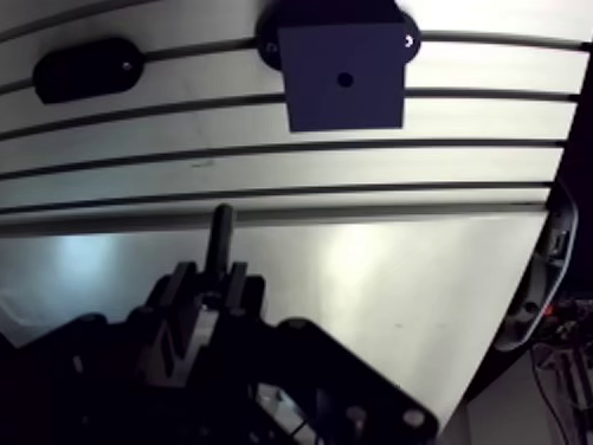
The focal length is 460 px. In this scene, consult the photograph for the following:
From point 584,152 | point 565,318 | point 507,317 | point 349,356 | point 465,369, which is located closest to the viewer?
point 349,356

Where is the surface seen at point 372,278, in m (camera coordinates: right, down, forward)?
(0.083, 0.062, 0.494)

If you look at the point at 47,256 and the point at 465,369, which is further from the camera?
the point at 465,369

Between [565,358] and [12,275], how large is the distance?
8.102 ft

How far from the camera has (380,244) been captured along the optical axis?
454mm

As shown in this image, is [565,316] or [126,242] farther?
[565,316]

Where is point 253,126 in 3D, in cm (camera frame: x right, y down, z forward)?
(-3.6, -8.1, 37.3)

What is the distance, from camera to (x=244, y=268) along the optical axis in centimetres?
16.8

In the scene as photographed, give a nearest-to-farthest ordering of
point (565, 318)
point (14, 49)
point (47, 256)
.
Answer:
point (14, 49) → point (47, 256) → point (565, 318)

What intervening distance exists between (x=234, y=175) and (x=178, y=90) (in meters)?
0.099

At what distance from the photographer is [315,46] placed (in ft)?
0.819

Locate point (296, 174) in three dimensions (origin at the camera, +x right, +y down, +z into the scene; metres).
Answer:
(0.000, -0.043, 0.409)

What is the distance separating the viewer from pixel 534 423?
214.1cm

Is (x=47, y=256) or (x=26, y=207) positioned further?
(x=47, y=256)

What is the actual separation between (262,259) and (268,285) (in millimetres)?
48

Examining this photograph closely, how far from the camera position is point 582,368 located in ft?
6.563

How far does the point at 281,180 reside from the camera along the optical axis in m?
0.414

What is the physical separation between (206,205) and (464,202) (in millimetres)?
254

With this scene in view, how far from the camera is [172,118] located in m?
0.369

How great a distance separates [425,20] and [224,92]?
16.6cm

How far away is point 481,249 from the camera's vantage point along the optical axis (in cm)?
45.2

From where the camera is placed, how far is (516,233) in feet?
1.421

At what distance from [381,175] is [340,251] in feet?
0.324
